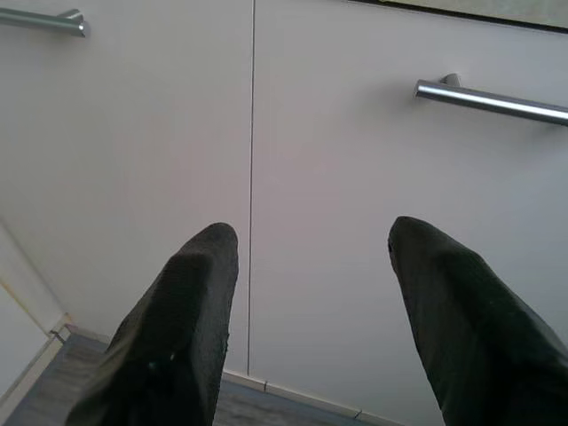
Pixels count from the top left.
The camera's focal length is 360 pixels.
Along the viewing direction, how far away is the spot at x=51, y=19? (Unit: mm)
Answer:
265 millimetres
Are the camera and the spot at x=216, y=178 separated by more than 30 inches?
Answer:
No
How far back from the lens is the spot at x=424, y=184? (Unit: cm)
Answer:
31.1 centimetres
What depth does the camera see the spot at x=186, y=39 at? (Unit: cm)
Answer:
27.9 centimetres
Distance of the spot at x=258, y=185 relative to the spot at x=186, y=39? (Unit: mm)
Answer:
151 millimetres
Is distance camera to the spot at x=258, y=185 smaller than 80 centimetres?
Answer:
Yes
